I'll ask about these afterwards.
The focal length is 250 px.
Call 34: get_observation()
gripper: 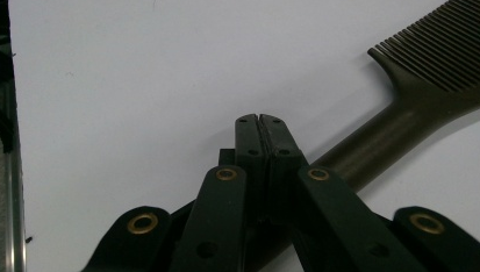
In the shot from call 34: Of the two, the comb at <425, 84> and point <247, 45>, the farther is point <247, 45>.
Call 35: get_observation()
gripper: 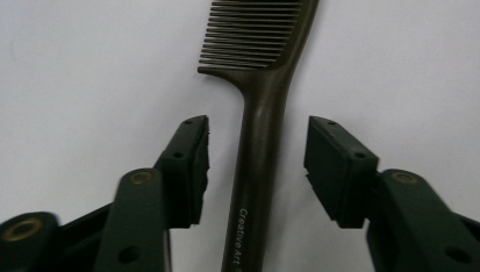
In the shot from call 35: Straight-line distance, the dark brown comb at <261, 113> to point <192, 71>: two inches.
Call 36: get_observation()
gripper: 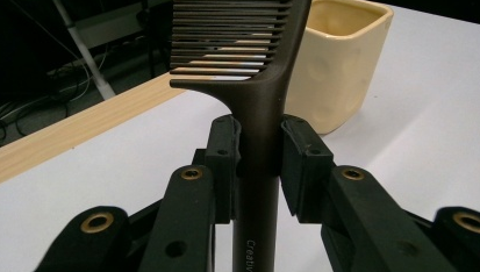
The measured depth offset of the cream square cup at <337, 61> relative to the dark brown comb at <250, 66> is four inches.
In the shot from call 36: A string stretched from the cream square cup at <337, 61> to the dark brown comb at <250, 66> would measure five inches.
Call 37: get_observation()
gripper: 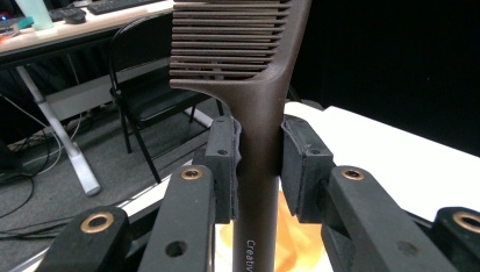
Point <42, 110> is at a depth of forty-nine inches.
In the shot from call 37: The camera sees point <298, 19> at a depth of four inches.
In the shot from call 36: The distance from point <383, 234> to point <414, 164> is nine inches.
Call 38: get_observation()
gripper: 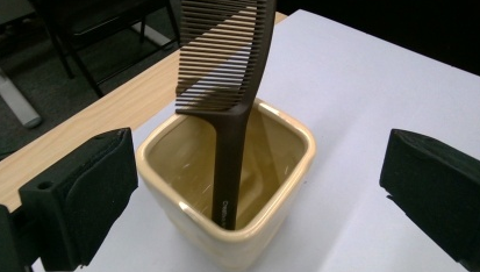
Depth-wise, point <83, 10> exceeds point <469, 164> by thirty-one inches.
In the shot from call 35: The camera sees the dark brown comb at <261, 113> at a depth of five inches.
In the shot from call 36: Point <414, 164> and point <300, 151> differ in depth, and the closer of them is point <300, 151>.
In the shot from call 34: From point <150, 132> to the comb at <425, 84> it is five inches.
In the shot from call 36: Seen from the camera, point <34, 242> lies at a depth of eight inches.
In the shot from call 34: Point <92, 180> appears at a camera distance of five inches.
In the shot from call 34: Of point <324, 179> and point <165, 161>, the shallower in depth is point <324, 179>.
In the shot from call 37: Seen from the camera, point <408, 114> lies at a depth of forty-two inches.
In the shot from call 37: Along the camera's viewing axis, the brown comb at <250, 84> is four inches out.
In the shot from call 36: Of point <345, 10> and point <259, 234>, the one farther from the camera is point <345, 10>.
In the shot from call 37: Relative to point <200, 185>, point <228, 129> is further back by one inch.
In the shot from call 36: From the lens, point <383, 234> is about two inches away.
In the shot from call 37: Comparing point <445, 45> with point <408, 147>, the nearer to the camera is point <408, 147>.
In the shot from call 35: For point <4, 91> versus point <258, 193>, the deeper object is point <4, 91>.
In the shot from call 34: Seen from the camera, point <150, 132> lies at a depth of five inches.
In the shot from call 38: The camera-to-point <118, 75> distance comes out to fifty inches.
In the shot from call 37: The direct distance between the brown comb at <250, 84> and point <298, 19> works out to one inch.
